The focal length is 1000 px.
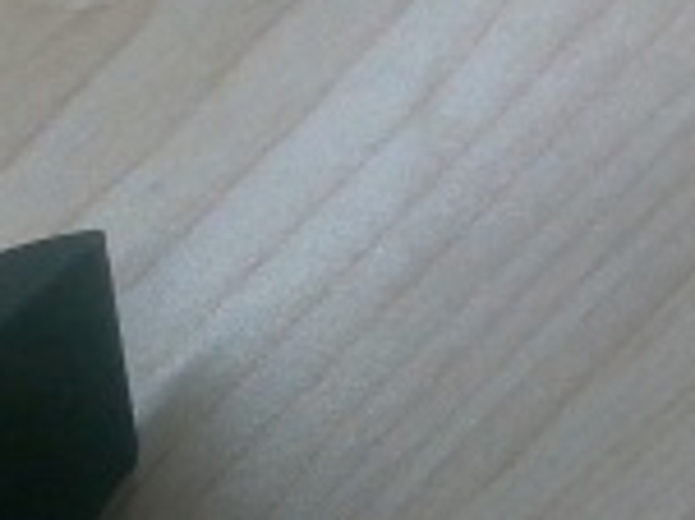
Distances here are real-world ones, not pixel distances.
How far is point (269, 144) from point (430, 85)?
2.0cm

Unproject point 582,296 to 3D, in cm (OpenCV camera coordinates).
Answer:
(2.6, 0.4, 10.6)

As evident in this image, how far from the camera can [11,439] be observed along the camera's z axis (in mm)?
77

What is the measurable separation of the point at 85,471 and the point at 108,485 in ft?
0.037

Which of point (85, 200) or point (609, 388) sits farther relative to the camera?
point (85, 200)

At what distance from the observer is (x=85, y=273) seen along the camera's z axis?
0.283 feet

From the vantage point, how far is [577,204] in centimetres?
11.1

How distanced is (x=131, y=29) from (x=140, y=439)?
53 millimetres

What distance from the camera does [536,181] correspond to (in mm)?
113

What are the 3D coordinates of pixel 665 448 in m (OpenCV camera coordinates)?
(0.032, 0.019, 0.098)

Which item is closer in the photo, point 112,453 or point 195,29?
point 112,453

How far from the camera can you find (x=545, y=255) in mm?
109

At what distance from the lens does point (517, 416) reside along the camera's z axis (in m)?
0.102

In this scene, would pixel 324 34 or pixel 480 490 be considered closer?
pixel 480 490

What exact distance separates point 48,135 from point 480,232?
0.174 ft

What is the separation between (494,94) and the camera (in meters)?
0.119

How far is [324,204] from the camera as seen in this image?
116mm

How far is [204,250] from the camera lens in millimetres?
116

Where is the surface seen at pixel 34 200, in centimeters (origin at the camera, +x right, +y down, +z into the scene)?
(-3.5, -0.7, 12.3)

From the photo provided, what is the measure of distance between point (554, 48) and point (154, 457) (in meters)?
0.065
